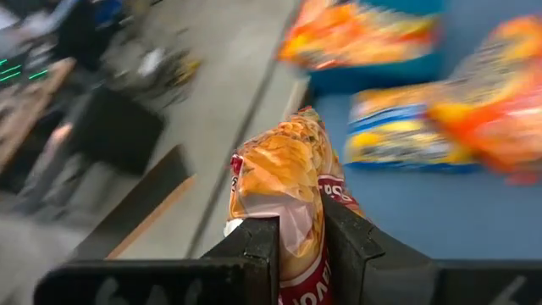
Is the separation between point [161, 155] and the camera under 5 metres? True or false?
True
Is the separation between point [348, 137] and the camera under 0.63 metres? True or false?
True
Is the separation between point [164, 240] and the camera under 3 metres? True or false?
True
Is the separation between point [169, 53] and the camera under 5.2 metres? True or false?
True
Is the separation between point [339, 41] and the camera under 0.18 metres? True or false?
False
